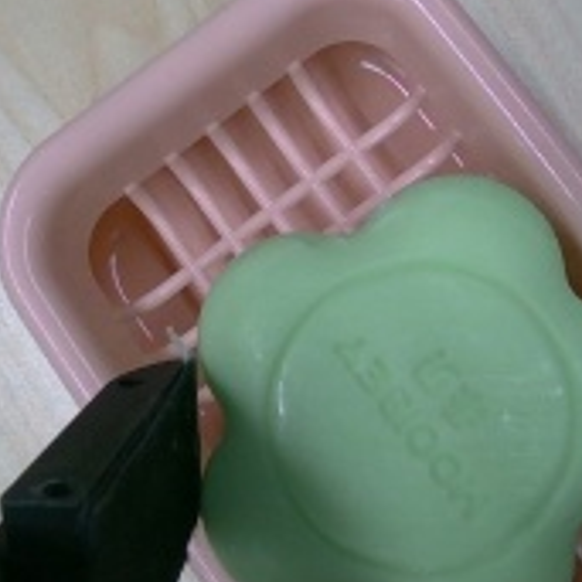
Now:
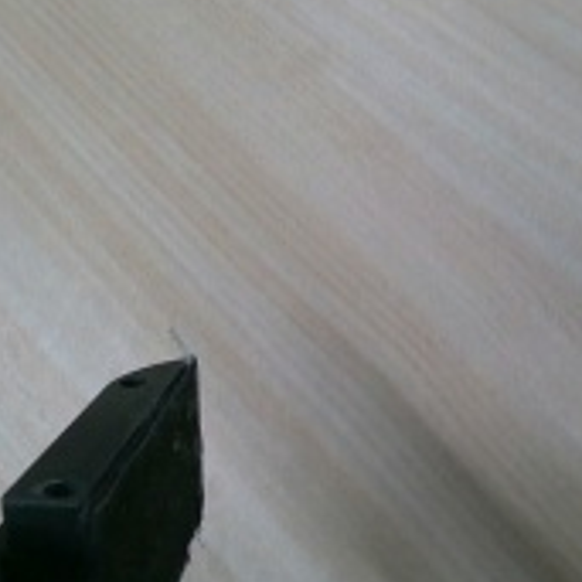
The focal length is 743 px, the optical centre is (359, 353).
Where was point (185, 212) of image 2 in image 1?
out of view
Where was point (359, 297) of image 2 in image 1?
out of view
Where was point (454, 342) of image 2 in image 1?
out of view
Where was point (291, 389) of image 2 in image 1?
out of view
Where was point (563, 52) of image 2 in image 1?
out of view
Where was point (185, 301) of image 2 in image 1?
out of view
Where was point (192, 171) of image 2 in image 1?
out of view
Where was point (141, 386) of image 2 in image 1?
on the gripper
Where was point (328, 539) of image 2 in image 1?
out of view
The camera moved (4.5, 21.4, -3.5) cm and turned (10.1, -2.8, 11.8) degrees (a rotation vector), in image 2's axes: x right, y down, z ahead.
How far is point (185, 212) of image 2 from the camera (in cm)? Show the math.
Match in image 1: out of view, so can't triangulate
Depth ≈ 15.1 cm
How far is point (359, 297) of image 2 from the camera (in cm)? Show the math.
Match in image 1: out of view, so can't triangulate
Depth ≈ 14.3 cm
